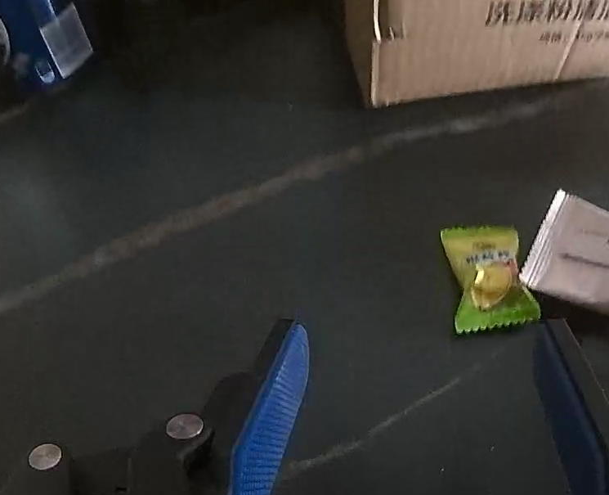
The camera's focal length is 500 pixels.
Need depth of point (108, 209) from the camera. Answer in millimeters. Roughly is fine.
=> 224 mm
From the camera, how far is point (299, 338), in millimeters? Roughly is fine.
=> 121 mm
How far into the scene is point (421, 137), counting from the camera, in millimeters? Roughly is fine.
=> 223 mm
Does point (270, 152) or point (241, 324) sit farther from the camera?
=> Point (270, 152)
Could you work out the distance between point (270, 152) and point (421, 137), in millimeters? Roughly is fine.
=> 70 mm
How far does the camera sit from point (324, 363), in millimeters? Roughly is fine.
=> 179 mm
